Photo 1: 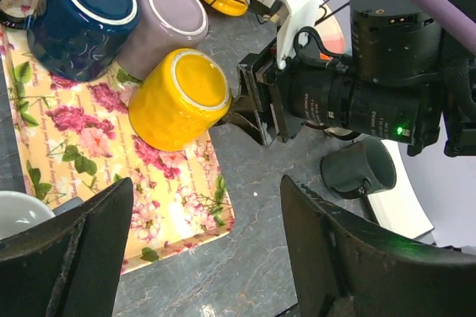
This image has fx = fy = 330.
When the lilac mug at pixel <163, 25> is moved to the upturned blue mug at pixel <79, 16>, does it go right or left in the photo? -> left
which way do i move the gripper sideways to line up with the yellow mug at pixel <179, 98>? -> left
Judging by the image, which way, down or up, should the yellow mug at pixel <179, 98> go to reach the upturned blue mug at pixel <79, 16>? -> up
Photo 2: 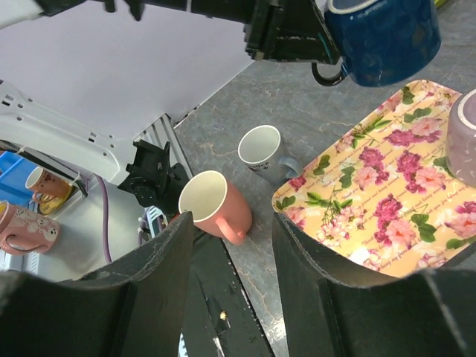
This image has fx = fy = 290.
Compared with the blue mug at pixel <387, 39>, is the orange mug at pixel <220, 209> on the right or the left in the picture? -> left
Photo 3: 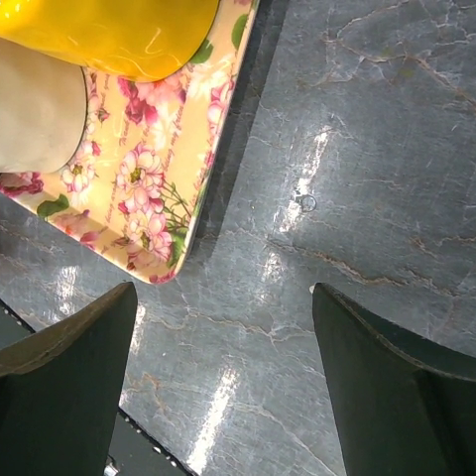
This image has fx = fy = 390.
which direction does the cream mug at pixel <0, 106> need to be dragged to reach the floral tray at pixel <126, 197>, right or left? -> right
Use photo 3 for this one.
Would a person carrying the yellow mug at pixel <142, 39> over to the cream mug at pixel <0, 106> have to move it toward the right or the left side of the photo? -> left
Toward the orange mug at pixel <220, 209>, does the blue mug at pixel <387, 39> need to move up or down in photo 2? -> down
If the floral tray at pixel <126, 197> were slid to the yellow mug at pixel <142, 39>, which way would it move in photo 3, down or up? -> up
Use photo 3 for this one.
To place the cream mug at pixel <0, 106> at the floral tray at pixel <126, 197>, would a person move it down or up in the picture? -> down
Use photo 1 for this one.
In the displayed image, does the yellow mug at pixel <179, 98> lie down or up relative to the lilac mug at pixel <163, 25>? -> down
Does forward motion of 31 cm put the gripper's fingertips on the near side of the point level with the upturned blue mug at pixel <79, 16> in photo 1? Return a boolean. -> false
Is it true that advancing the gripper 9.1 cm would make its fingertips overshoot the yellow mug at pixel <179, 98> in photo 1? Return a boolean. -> false
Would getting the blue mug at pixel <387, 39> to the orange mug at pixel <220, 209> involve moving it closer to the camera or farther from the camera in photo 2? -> farther
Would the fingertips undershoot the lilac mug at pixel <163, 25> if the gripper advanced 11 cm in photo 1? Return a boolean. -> true
